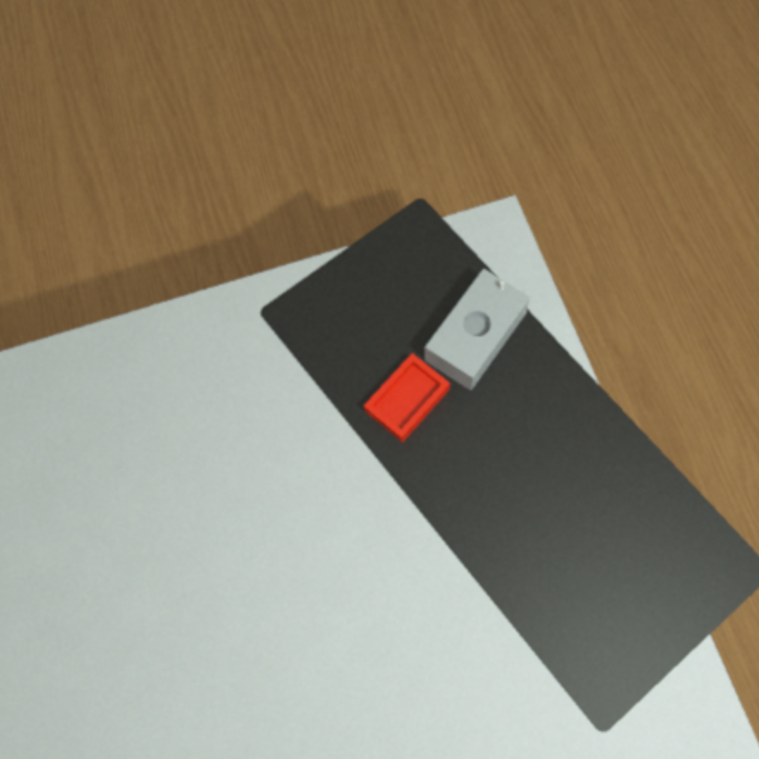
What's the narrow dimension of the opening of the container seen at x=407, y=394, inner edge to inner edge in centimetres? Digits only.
4.9

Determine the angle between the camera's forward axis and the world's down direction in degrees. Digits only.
20

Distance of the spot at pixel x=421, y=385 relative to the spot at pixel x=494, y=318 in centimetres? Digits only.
12.8

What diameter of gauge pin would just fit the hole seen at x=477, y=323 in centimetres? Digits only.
3.6

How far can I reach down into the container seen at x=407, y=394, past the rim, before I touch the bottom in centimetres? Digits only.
1.6

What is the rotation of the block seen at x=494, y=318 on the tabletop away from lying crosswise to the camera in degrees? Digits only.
54

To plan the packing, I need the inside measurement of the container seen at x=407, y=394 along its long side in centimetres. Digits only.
7.9

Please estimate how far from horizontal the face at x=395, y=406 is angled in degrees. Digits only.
0

